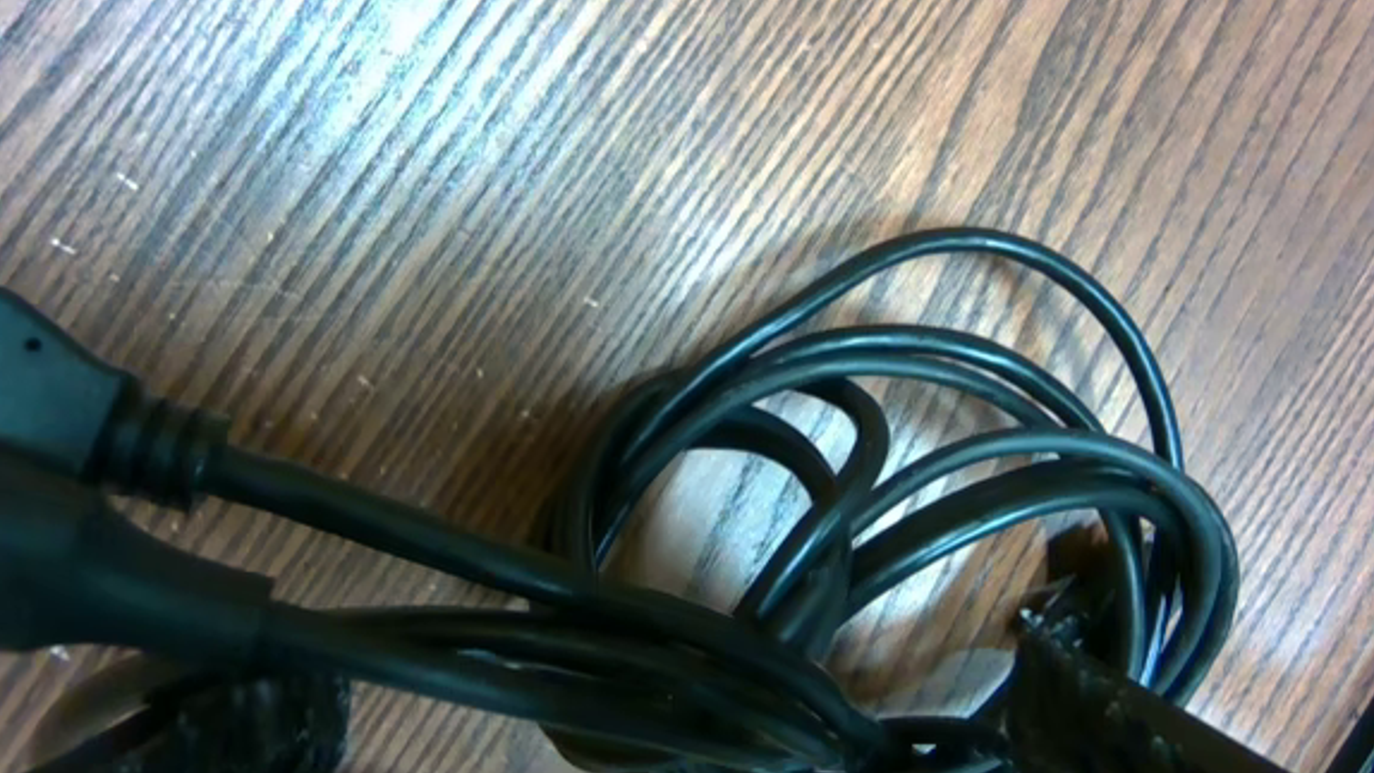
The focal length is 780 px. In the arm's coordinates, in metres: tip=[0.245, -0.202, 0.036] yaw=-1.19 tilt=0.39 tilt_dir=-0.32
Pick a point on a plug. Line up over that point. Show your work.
Plug: at (20, 388)
Going straight down, the gripper lands at: (681, 666)
Error right in the image ≈ -0.057 m
Error up in the image ≈ 0.039 m
Image right, in the arm's axes = (cos(yaw), sin(yaw)) = (cos(-1.19), sin(-1.19)) = (0.372, -0.928)
Image up, in the arm's axes = (-sin(yaw), cos(yaw)) = (0.928, 0.372)
Move = error right × image right + error up × image up = -0.057 × (0.372, -0.928) + 0.039 × (0.928, 0.372) = (0.015, 0.067) m
Target = tip + move = (0.245, -0.202) + (0.015, 0.067) = (0.260, -0.135) m
Distance to move = √(0.015² + 0.067²) = 0.069 m
Lined up before the move (within 0.02 m)? 0.069 ≥ 0.02, so no
